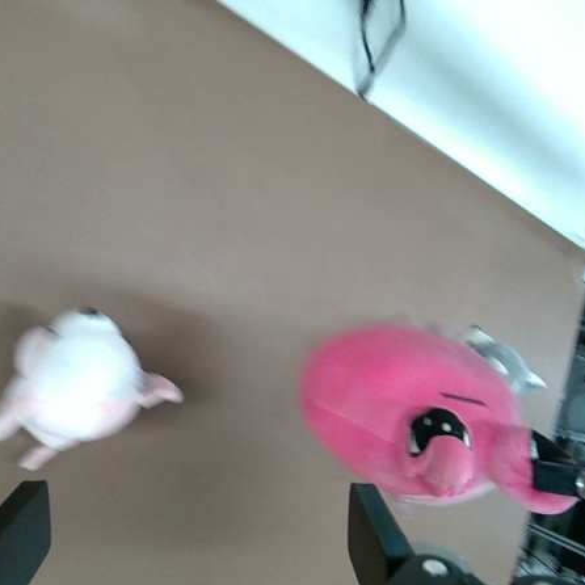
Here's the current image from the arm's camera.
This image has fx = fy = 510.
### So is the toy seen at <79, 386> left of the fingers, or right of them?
Left

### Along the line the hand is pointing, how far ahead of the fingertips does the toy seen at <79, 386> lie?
0.236 m

